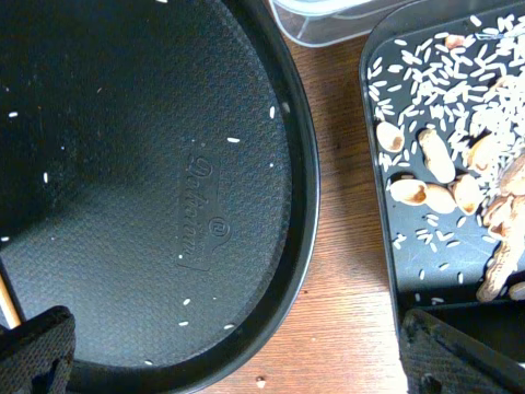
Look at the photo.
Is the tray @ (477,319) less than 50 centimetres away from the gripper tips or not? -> Yes.
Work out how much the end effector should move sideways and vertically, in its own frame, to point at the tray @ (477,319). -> Right: 14.7 centimetres and down: 8.6 centimetres.
